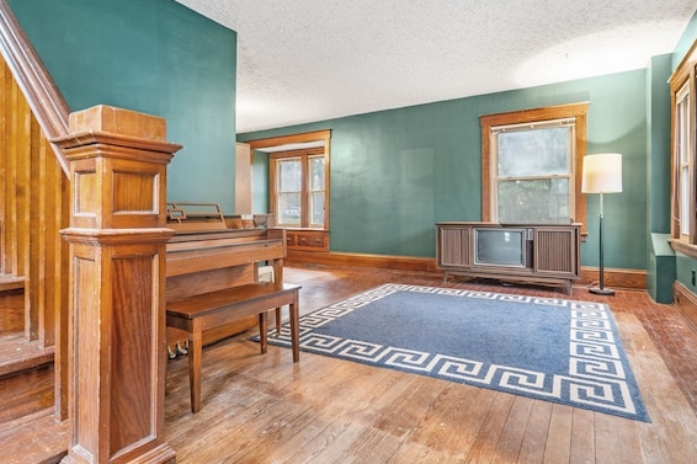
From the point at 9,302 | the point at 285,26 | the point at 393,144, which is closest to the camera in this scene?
the point at 9,302

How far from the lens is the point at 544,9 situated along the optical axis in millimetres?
3063

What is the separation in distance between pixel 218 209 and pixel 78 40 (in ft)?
4.71

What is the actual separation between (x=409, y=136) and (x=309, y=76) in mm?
2027

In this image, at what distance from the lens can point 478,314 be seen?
344 centimetres

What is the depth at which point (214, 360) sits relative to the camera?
95.7 inches

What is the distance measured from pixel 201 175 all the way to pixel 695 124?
4240 millimetres

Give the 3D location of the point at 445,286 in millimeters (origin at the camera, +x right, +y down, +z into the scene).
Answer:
(1242, 691, 4800)

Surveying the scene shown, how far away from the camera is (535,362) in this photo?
2.33 meters

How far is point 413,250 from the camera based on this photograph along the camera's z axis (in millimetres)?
6050

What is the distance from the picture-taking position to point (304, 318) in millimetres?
3380

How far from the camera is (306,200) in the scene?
7.96 m

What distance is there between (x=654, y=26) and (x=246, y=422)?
14.9 feet

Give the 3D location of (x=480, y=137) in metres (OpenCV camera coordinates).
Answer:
(1.93, -1.38, 5.38)

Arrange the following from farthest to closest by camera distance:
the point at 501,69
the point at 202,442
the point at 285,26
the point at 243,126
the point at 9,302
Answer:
the point at 243,126, the point at 501,69, the point at 285,26, the point at 202,442, the point at 9,302

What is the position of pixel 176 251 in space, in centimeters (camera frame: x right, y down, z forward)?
(-94, 11, 209)

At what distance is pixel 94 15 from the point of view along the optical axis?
2.56 m

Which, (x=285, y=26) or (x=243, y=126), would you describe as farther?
(x=243, y=126)

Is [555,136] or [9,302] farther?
[555,136]

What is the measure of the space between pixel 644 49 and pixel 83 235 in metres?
5.12

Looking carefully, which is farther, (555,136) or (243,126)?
(243,126)

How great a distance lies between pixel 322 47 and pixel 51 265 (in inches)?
136

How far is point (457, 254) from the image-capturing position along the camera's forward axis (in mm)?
4929
